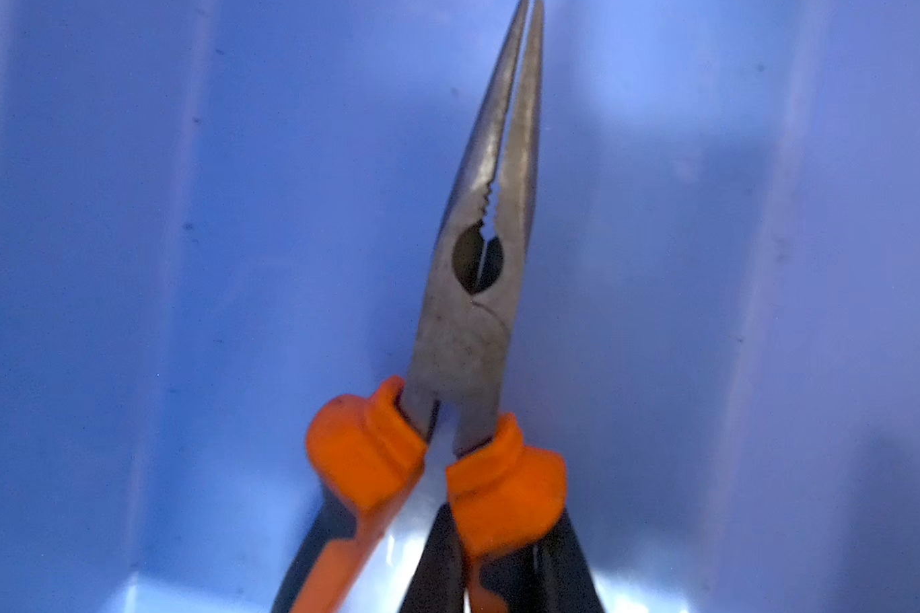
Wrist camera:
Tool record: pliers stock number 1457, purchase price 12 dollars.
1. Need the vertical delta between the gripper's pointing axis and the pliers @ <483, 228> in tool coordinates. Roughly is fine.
Move 2 inches up.
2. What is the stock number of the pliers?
1457
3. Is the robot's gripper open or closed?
Can't tell, no gripper is clearly visible
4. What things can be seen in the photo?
A pair of long-nose pliers with orange and black handles in front of a shiny blue plastic surface.
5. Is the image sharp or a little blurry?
A little blurry
